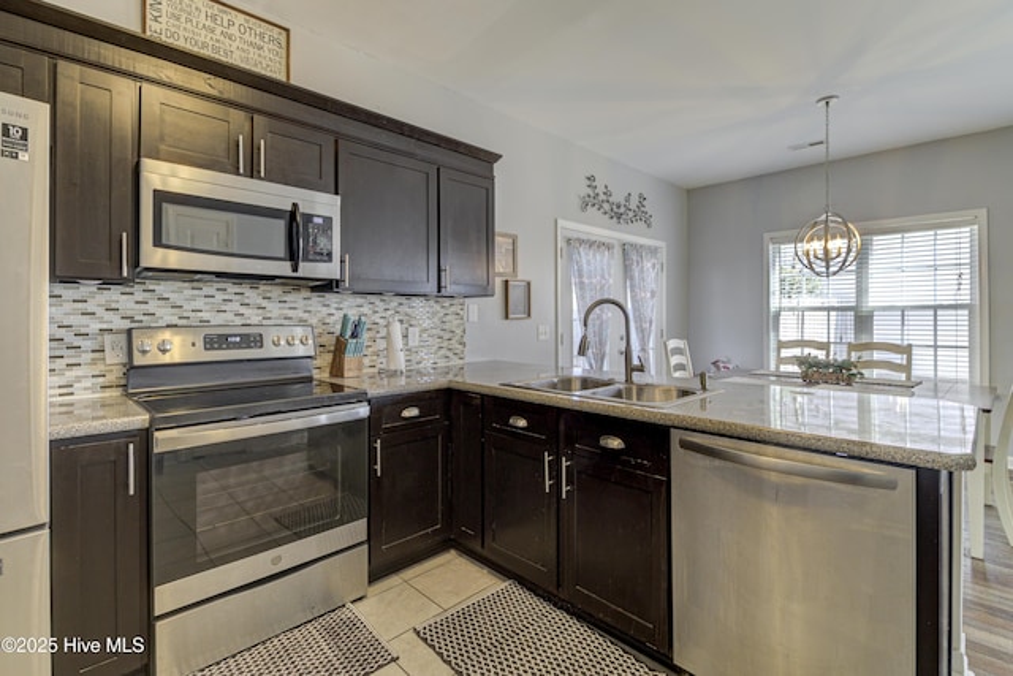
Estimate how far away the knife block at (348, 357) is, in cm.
255.1
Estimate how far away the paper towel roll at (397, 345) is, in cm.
277.5
